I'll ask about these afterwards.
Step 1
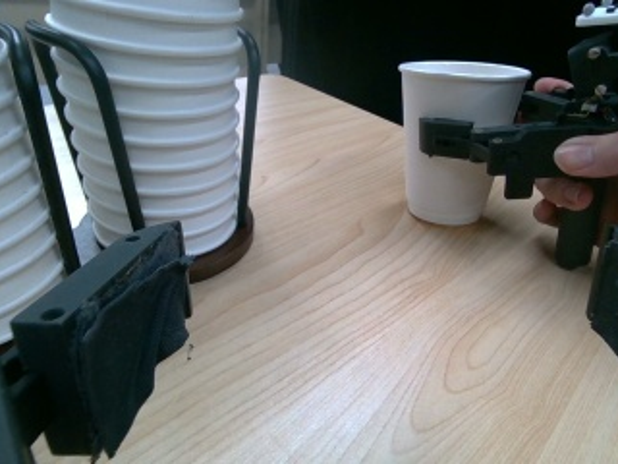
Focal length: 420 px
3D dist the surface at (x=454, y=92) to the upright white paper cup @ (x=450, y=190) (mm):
72
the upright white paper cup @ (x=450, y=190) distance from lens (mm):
301
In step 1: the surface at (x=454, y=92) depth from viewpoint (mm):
263
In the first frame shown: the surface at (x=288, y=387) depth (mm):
200
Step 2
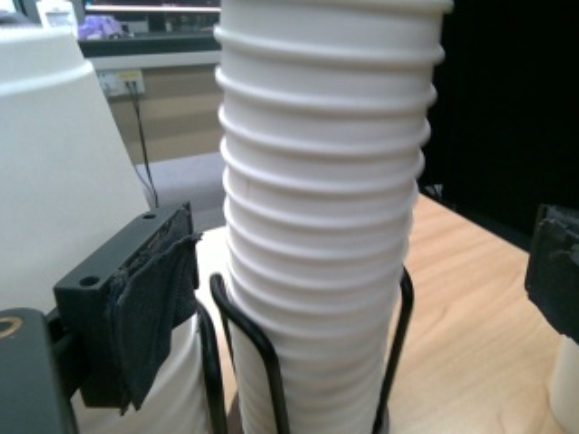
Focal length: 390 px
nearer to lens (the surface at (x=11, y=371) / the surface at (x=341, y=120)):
surface at (x=11, y=371)
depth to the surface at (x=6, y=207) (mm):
100
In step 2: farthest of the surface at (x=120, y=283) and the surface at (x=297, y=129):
surface at (x=297, y=129)
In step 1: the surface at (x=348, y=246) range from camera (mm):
295
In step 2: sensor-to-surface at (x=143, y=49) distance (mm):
1048
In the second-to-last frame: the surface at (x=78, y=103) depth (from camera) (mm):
205
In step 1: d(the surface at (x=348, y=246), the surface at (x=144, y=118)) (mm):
154
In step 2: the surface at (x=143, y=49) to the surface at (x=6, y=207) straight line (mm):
1087
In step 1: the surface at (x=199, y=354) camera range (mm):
213
